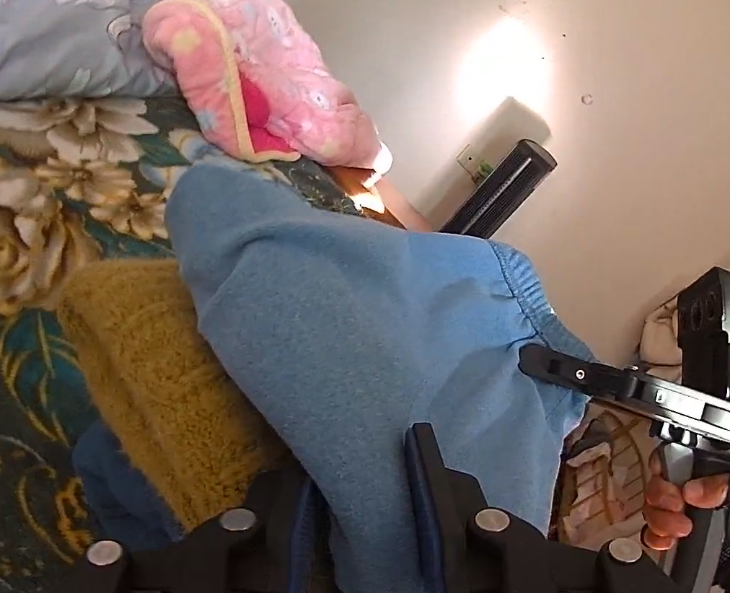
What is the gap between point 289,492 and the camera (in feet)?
0.299

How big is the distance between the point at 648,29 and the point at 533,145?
733mm

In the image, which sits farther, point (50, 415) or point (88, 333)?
point (50, 415)

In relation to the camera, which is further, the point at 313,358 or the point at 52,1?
the point at 52,1

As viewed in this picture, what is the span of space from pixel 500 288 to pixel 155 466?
0.694 ft

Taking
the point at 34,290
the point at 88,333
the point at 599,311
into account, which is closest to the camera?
the point at 88,333

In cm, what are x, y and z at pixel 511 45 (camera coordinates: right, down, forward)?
(58.1, -99.9, 149.1)

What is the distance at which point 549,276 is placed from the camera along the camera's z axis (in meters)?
1.640

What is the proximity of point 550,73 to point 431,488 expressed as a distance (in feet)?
5.829

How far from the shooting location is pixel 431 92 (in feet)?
5.591

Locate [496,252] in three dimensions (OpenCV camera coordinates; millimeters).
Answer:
(84, -28, 275)

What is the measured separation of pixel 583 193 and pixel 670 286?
492 mm

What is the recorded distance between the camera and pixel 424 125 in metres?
1.753

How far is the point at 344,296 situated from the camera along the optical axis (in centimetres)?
13.6

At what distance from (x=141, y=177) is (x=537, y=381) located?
1.278 ft

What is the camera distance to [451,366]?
0.192 metres

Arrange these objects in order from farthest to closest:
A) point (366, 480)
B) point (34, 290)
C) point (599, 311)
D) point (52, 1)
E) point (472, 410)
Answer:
1. point (599, 311)
2. point (52, 1)
3. point (34, 290)
4. point (472, 410)
5. point (366, 480)

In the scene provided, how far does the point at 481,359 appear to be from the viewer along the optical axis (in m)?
0.211

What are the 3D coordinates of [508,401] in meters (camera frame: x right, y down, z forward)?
(0.069, 0.050, 0.202)

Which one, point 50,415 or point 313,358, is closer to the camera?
point 313,358

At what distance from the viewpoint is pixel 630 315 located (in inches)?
58.96

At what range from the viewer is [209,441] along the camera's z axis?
0.374 ft

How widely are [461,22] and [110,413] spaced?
6.268 ft
